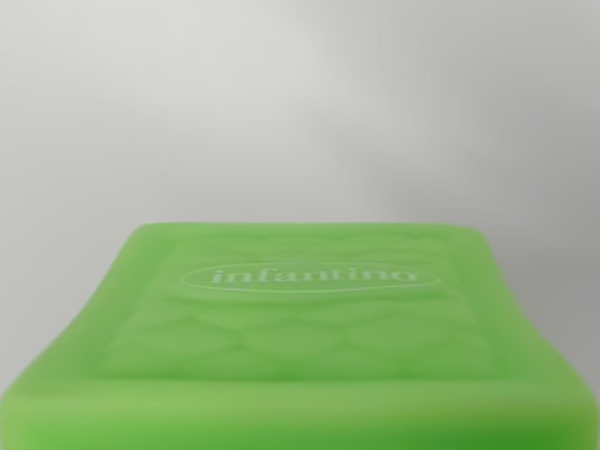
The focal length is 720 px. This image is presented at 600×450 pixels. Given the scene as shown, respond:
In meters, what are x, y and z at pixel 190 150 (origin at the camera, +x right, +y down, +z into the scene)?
(-0.037, -0.025, 0.247)

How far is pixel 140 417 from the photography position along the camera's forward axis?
6.9 cm

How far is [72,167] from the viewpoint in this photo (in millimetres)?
249

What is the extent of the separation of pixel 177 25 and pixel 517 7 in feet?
0.360

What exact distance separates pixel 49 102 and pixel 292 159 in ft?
0.270

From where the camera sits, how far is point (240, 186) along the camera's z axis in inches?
9.86

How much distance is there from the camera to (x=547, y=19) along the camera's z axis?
0.233 meters

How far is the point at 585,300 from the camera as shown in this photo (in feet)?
0.856

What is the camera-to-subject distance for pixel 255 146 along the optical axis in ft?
0.809

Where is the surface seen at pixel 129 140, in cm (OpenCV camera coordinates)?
(-5.8, -2.8, 24.6)

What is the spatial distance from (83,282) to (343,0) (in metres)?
0.133

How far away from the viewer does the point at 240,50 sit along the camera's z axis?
0.779 ft

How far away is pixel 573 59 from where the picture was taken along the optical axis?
0.237m

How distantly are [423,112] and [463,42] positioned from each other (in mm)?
26

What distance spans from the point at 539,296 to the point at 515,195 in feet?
0.130

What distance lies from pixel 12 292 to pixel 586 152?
0.679 ft

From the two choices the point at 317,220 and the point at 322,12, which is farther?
the point at 317,220

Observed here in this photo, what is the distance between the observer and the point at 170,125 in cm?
24.5

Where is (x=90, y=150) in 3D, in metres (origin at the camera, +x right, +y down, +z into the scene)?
(-0.071, -0.025, 0.247)
